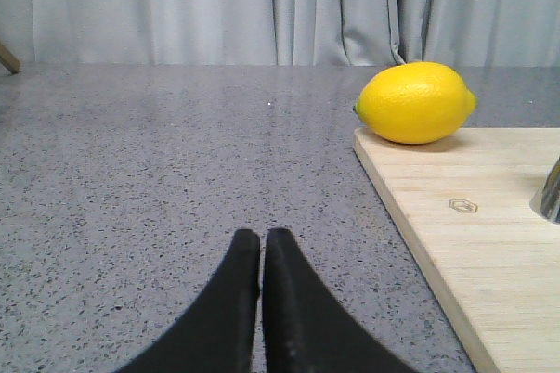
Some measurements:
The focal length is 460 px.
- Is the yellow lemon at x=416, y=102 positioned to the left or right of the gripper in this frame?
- Right
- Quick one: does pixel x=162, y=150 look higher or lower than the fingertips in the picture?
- Higher
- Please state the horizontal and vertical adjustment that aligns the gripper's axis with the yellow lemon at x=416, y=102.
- 11.9cm to the right; 2.9cm down
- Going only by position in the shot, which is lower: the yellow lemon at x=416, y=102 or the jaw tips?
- The jaw tips
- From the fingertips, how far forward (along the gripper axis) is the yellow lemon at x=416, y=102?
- Approximately 23.4cm
